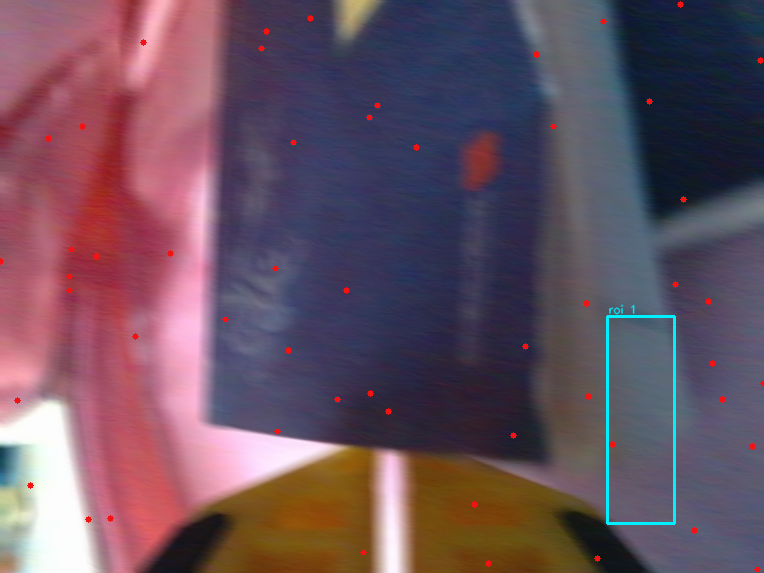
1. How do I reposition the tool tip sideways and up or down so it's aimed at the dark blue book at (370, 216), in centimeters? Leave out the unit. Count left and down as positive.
+0.5, -4.0
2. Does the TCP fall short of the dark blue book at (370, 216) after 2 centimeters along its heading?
Yes.
